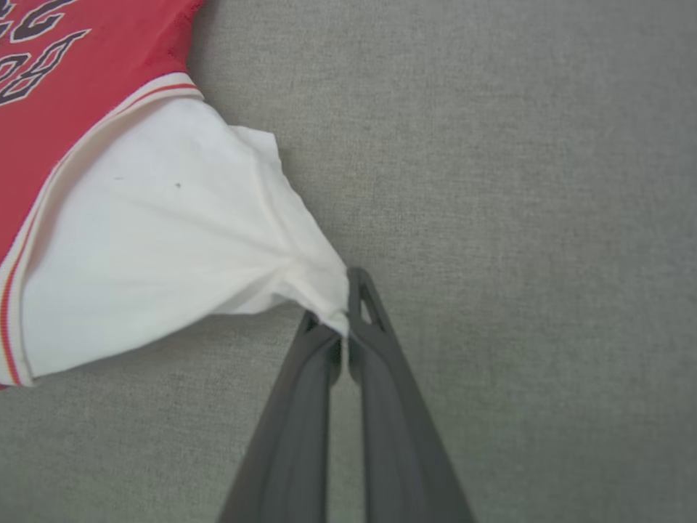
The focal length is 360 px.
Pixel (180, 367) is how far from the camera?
approximately 16.7 centimetres
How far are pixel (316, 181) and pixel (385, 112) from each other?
approximately 5.3 centimetres
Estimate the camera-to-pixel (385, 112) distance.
approximately 18.8 centimetres
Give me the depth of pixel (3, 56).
approximately 20.7 centimetres
